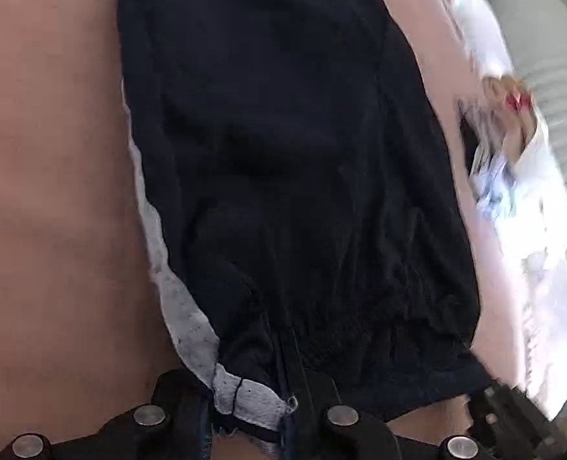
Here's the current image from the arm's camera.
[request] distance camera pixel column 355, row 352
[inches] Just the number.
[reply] 6.8
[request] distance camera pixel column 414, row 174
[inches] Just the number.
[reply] 9.7
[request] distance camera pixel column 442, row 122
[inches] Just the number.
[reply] 15.8
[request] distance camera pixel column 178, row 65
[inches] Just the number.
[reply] 5.5
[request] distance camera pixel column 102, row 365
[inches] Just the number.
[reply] 4.0
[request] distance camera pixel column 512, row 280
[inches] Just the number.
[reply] 21.2
